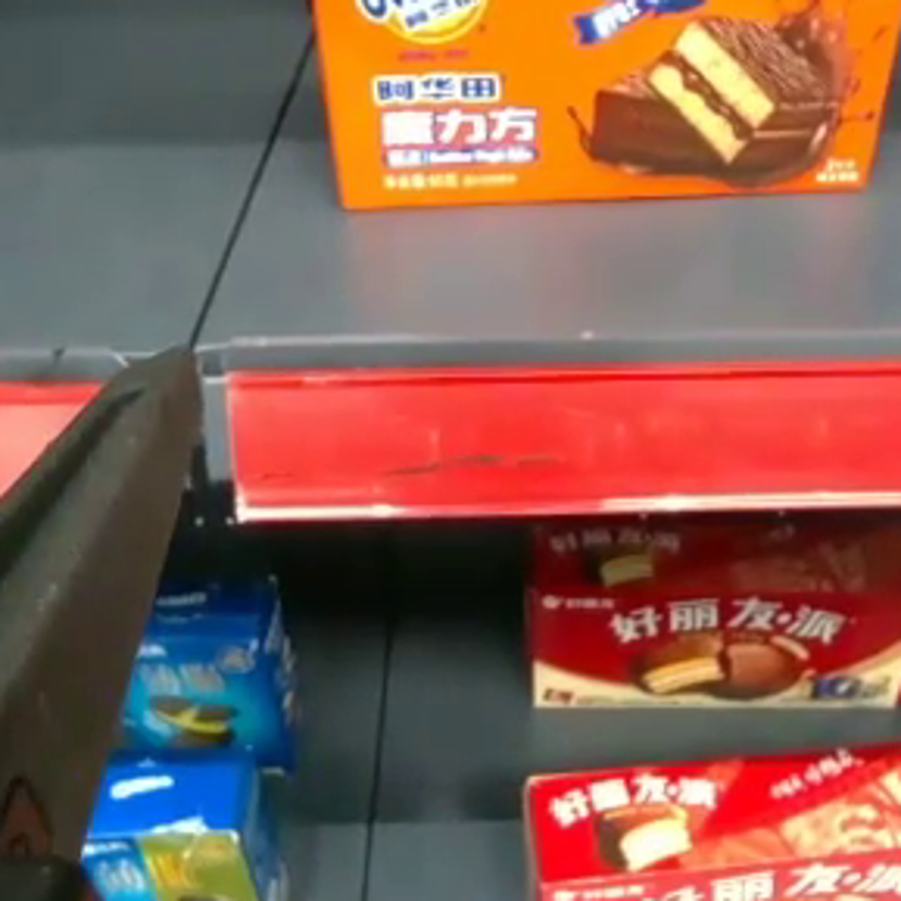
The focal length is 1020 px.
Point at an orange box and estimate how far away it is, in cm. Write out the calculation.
Location: (609, 23)
Endpoints: (319, 32), (899, 32)
Apparent size = 899 - 319 = 580 px
Physical size ≈ 18.7 cm
Depth = focal length × physical size / apparent size = 1020 × 18.7 / 580 = 32.9 cm
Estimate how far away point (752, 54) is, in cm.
32.9
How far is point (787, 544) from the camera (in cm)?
66.3
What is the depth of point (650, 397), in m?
0.290
